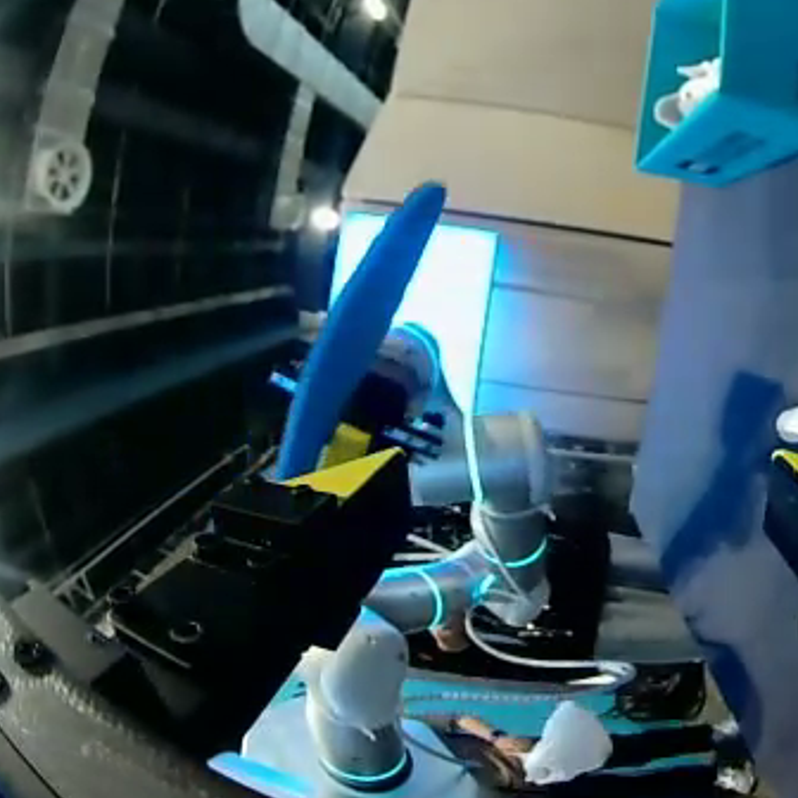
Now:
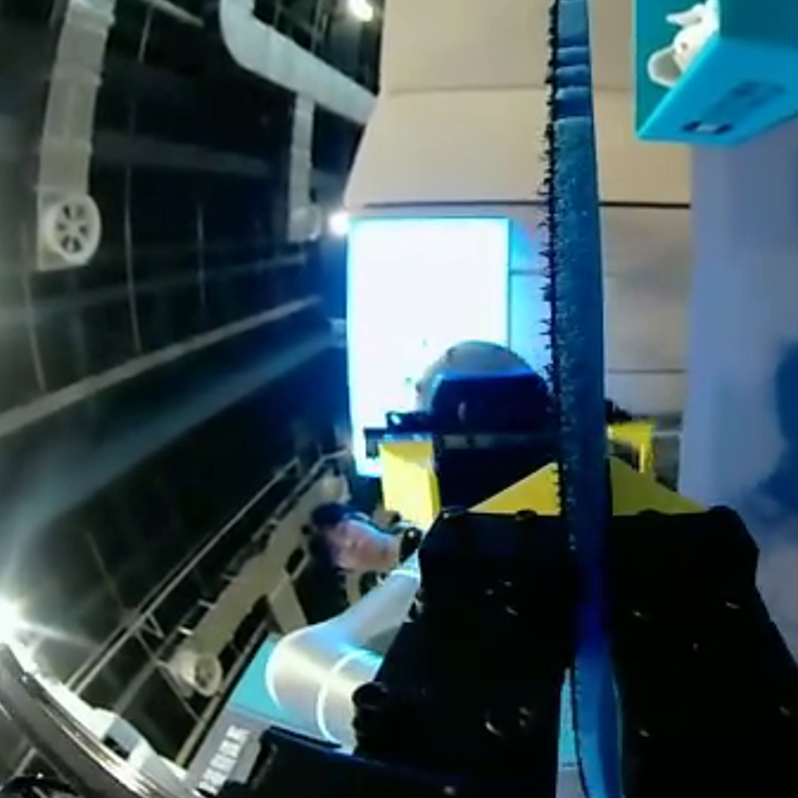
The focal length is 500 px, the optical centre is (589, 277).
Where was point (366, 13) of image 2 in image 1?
[380, 12]
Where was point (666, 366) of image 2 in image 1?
[630, 396]
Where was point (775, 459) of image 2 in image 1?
[724, 461]
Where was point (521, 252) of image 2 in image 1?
[506, 267]
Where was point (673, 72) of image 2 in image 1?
[675, 116]
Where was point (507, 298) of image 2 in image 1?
[486, 308]
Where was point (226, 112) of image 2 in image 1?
[232, 88]
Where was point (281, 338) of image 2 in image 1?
[248, 322]
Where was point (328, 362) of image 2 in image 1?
[292, 353]
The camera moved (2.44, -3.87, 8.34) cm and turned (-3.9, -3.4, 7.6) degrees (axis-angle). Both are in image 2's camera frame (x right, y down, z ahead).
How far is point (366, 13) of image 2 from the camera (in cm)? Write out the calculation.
In image 1: (380, 12)
Lens distortion: too large to triangulate
Depth by eye: about 535.1 cm
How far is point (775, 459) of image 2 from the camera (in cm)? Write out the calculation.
In image 1: (724, 461)
Lens distortion: too large to triangulate
Depth by eye: about 52.0 cm
